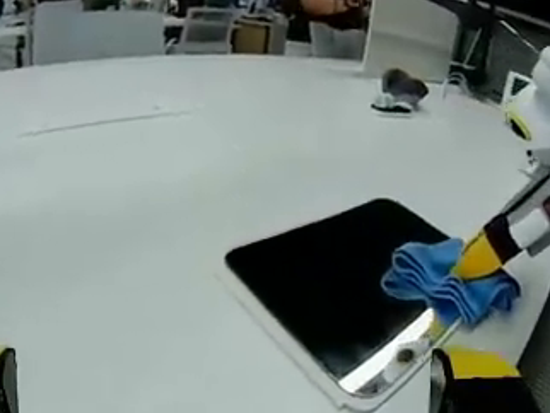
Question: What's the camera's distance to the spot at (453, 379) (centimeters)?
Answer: That's 8.5 centimeters.

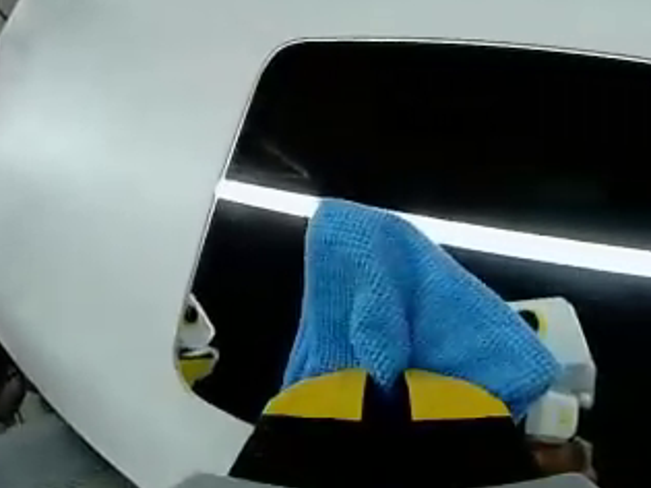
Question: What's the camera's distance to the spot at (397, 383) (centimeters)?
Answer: That's 10.8 centimeters.

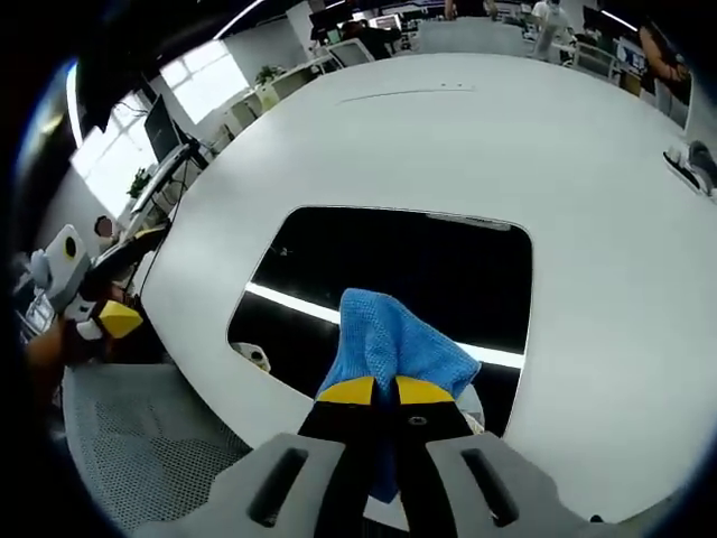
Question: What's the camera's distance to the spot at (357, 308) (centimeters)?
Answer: That's 13.1 centimeters.

